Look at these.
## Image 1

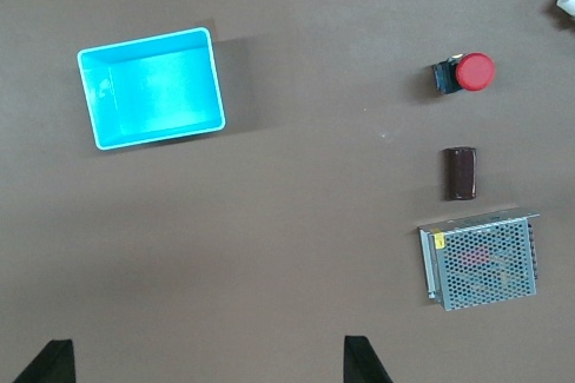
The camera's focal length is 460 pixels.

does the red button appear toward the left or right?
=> right
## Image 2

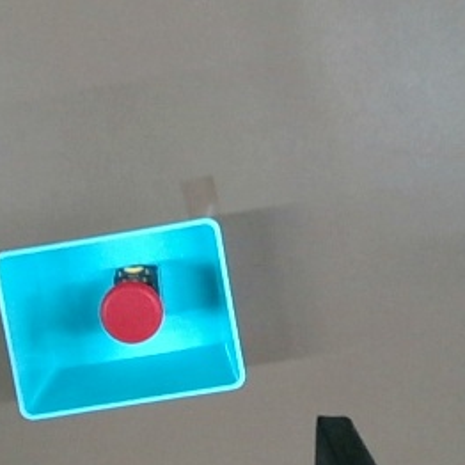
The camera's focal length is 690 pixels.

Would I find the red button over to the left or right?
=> left
